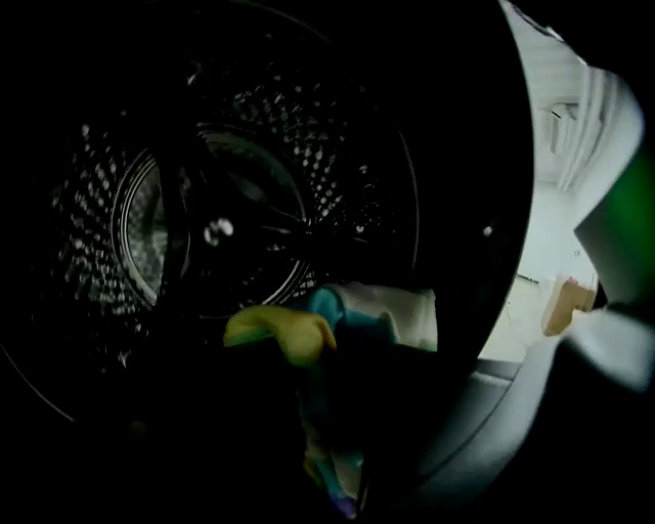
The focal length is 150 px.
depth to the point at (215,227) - 33.8 centimetres.
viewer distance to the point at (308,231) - 46.5 centimetres.
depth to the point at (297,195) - 42.6 centimetres.
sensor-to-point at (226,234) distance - 36.4 centimetres.
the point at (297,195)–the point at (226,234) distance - 22.4 centimetres.
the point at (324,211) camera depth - 39.1 centimetres.
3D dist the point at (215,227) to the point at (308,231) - 26.0 centimetres.
